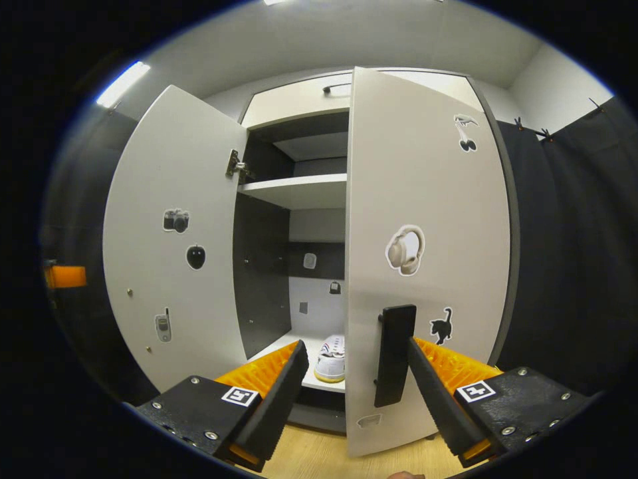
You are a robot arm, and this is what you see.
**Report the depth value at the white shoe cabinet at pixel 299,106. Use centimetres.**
37.4 cm

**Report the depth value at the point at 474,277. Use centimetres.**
22.7 cm

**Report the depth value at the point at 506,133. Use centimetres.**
56.8 cm

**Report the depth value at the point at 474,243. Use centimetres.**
22.8 cm

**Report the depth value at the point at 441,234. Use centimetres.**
22.7 cm

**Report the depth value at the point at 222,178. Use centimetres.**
37.3 cm

